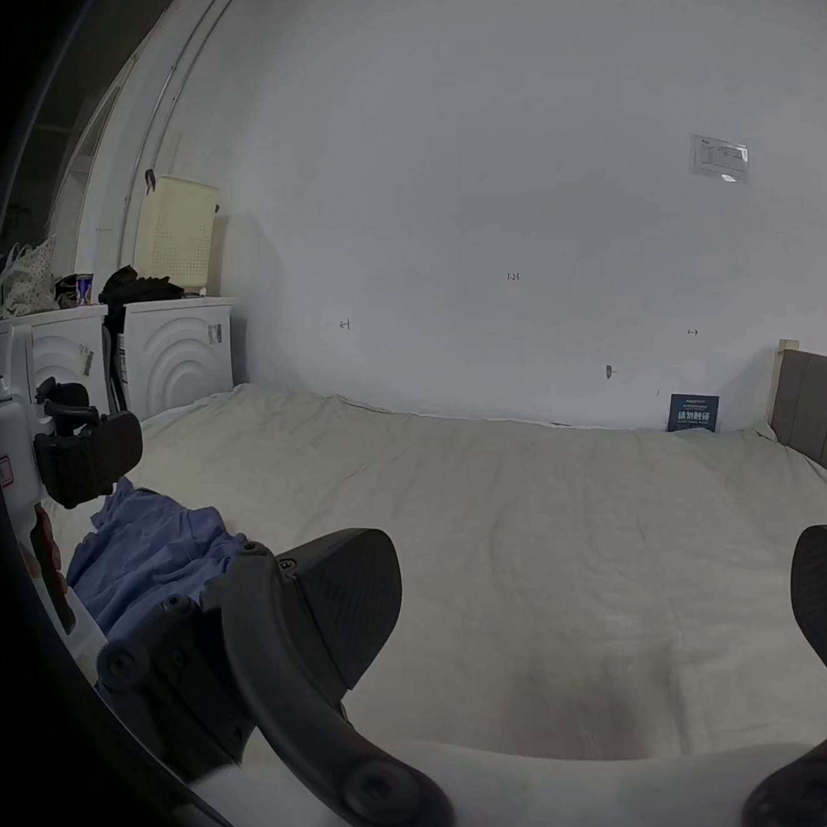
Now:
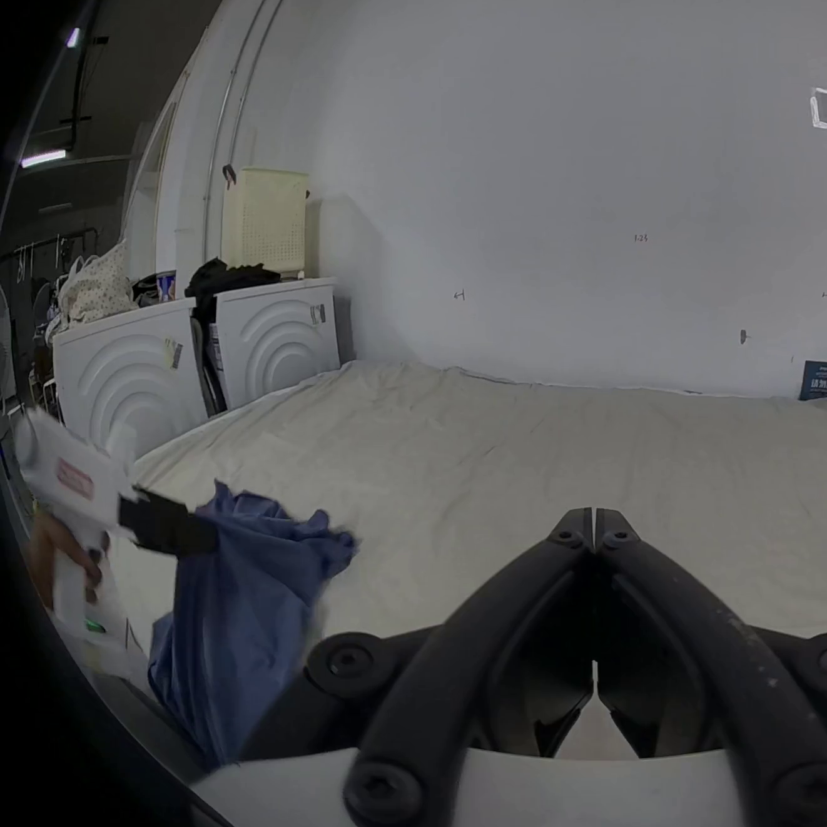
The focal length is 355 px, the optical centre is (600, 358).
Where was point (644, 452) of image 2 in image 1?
[494, 479]
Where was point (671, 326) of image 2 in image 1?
[539, 361]
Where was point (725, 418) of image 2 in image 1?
[583, 449]
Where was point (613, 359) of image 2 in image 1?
[485, 392]
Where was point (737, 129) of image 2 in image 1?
[614, 175]
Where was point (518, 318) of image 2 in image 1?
[398, 350]
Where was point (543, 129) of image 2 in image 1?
[434, 167]
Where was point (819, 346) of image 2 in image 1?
[685, 380]
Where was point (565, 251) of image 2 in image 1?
[443, 287]
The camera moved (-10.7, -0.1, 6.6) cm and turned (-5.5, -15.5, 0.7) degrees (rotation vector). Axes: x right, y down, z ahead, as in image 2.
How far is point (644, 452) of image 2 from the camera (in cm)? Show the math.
Same point in image 1: (494, 479)
Lens distortion: too large to triangulate
Estimated depth ≈ 67.4 cm
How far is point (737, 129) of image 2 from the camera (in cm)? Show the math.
Same point in image 1: (614, 175)
Lens distortion: too large to triangulate
Estimated depth ≈ 91.3 cm
